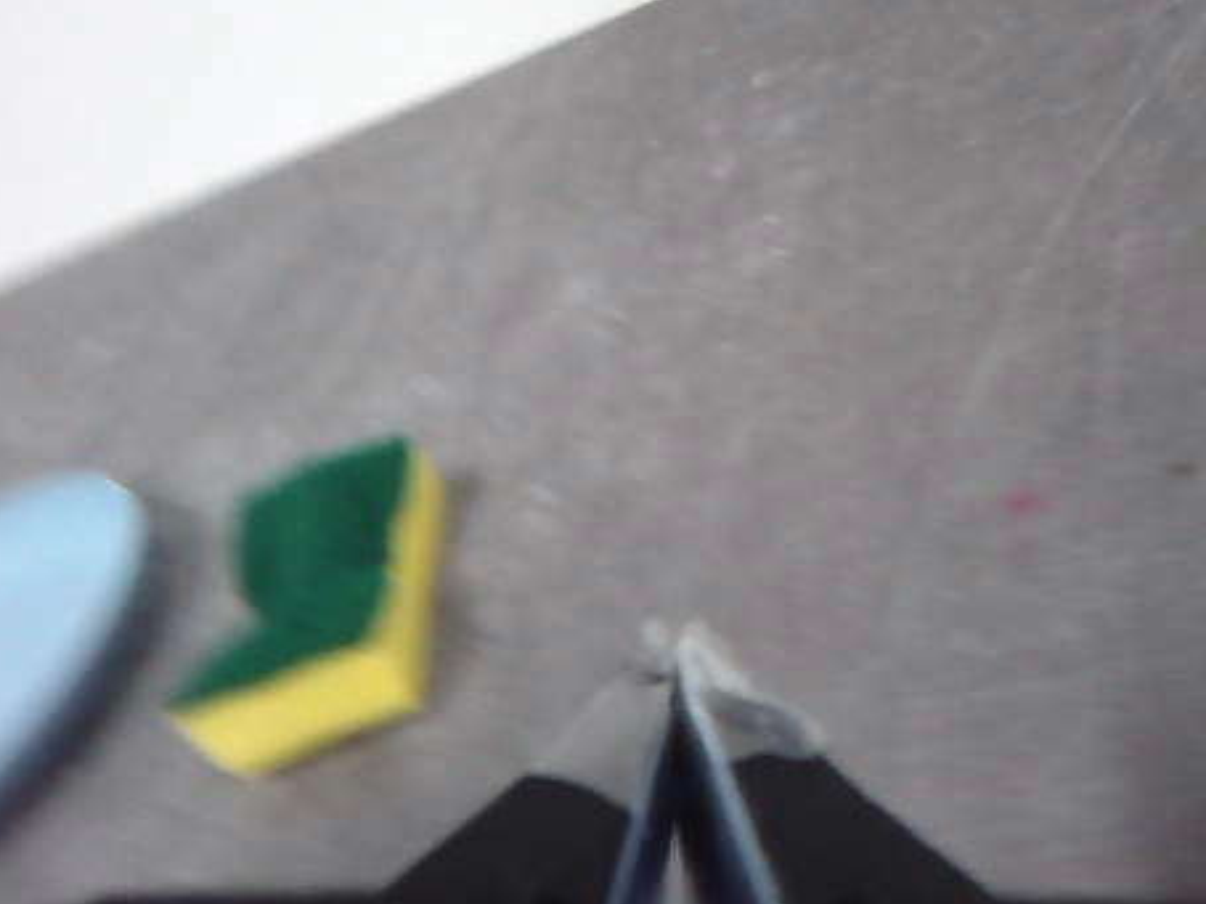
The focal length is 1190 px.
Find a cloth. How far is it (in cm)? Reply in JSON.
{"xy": [327, 605], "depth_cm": 33.8}
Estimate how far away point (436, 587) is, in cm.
37.8
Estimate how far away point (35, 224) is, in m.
0.86
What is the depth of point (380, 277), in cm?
59.1
